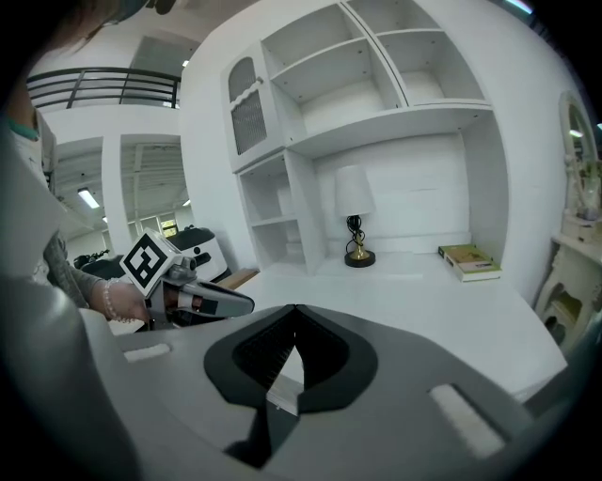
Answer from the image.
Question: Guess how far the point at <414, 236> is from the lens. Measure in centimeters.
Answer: about 52.2 cm

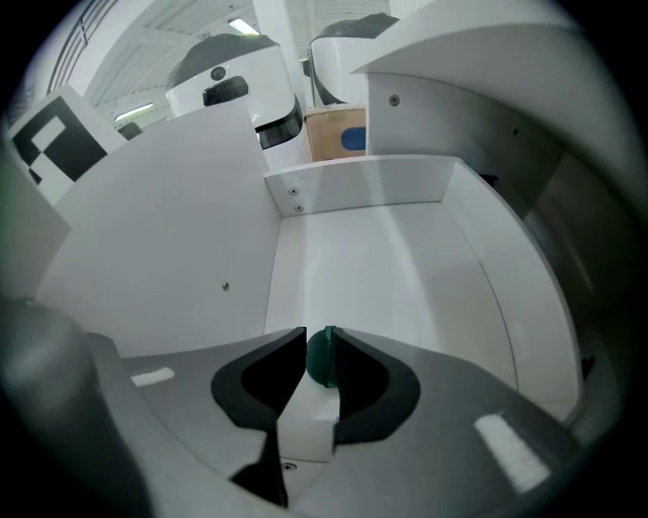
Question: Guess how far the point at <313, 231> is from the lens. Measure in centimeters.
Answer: about 23.1 cm

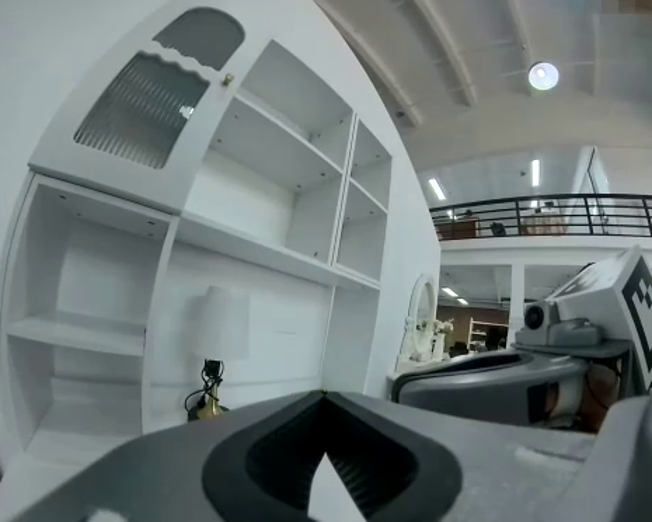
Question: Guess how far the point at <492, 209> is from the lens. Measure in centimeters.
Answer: about 352.2 cm

